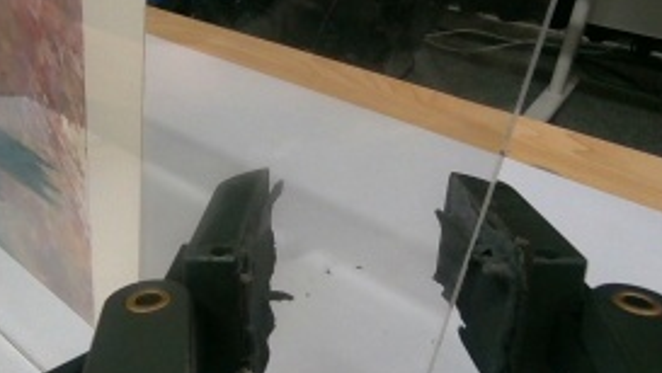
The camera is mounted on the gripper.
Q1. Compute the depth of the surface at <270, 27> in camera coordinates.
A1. The depth is 9.0 centimetres.

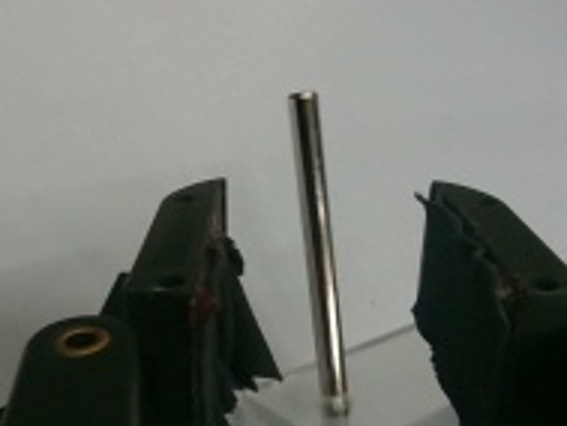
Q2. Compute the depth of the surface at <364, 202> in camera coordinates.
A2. The depth is 19.8 centimetres.

